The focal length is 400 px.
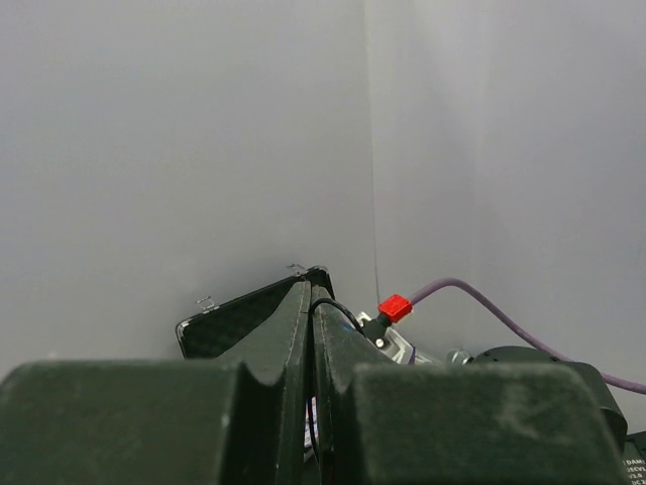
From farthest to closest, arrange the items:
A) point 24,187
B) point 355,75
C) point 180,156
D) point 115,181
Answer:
point 355,75 → point 180,156 → point 115,181 → point 24,187

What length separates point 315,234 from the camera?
79.2cm

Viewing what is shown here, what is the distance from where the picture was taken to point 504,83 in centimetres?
59.3

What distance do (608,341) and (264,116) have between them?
64.8cm

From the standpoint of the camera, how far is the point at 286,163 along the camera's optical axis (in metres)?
0.71

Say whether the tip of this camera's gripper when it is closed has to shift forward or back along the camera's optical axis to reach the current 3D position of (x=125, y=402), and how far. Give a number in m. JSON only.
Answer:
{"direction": "back", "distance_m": 0.117}

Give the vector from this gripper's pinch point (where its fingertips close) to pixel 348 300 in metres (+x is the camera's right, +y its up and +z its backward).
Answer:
(0.078, -0.105, -0.751)

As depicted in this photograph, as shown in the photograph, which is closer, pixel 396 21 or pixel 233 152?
pixel 233 152

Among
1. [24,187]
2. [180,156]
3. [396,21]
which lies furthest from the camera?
[396,21]

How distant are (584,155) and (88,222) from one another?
687mm

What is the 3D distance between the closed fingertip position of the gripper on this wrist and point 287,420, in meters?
0.10

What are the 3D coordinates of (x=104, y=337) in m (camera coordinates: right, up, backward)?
(-0.307, -0.134, -0.572)

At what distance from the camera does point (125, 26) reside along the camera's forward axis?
1.671 ft

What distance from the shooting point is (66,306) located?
1.746ft

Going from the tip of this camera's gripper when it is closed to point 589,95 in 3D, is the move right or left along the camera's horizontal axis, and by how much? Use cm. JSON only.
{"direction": "right", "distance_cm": 36.5}

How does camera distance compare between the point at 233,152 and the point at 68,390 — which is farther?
the point at 233,152

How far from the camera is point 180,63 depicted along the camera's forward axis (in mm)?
561

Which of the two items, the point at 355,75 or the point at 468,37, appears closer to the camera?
the point at 468,37

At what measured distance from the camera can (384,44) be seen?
73.0cm

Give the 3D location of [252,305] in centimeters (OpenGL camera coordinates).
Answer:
(-10.6, -10.2, -67.9)

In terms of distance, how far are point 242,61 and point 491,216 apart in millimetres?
485

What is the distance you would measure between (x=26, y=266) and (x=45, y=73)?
23.8cm

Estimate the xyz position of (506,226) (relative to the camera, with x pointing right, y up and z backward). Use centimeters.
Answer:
(32.3, 3.3, -66.5)

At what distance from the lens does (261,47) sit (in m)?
0.63

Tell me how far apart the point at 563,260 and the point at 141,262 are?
0.65 meters

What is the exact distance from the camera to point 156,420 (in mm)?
31

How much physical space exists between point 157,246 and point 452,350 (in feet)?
2.04
